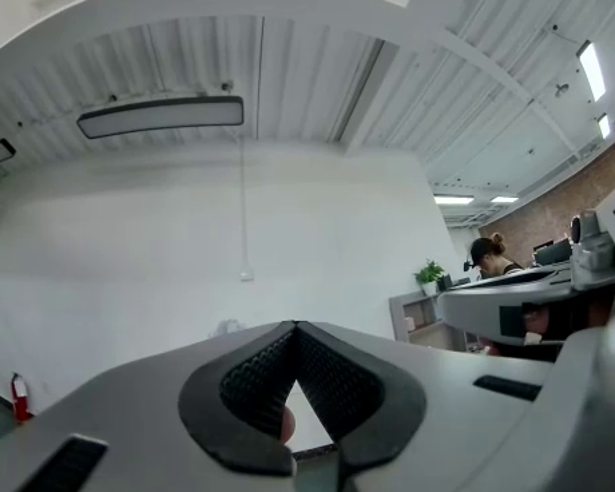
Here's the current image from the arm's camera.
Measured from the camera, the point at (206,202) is 1.419 m away.
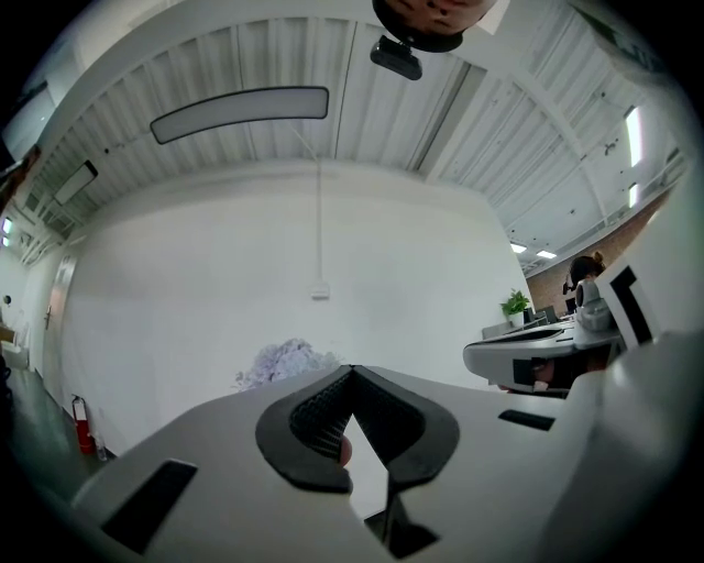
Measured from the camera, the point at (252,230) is 0.917 m away.
